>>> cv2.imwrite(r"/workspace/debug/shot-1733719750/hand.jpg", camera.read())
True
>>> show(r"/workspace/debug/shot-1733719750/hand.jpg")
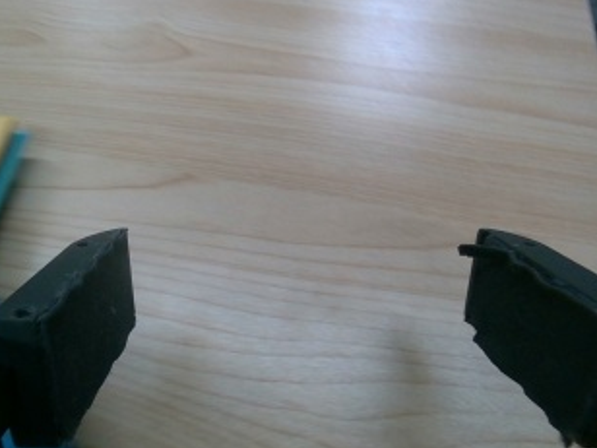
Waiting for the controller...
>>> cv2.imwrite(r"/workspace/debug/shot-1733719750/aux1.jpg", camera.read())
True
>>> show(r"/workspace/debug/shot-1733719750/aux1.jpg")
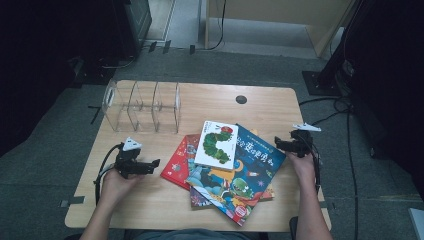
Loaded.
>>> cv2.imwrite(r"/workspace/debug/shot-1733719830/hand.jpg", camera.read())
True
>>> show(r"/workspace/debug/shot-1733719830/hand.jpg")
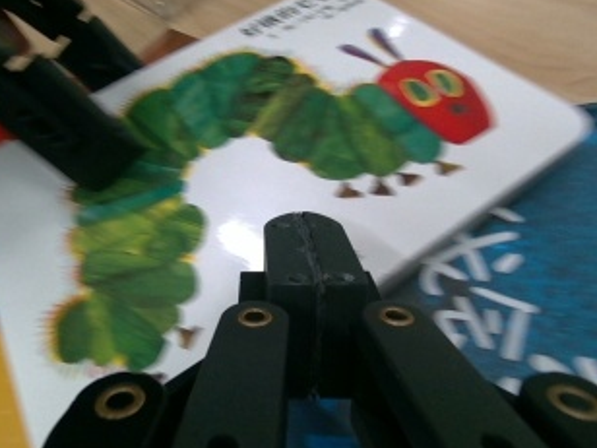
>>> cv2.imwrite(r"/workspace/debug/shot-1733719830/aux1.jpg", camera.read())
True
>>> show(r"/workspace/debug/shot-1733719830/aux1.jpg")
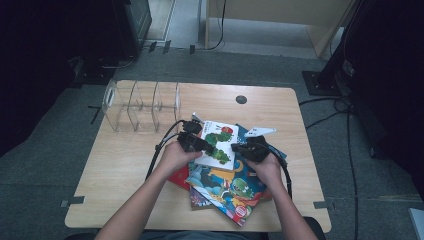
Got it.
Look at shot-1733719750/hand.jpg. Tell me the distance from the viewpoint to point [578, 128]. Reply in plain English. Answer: It's 16.4 centimeters away.
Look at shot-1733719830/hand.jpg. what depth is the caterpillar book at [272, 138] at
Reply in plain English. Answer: About 14.1 centimeters from the camera.
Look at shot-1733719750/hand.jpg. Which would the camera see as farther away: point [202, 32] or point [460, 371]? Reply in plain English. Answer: The more distant is point [202, 32].
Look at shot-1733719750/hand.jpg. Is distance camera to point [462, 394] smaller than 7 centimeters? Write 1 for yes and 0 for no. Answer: 0
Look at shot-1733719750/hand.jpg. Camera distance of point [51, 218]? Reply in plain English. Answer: About 13.7 centimeters from the camera.
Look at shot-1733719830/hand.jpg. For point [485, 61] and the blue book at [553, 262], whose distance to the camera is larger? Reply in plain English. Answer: Point [485, 61] sits farther back.
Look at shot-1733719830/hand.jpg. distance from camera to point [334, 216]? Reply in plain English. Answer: Close to 12.1 centimeters.
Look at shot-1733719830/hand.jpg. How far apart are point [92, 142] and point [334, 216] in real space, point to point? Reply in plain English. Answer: I'd say 7.7 centimeters.
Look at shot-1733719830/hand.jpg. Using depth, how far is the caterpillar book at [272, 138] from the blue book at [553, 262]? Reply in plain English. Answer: Close to 9.1 centimeters.
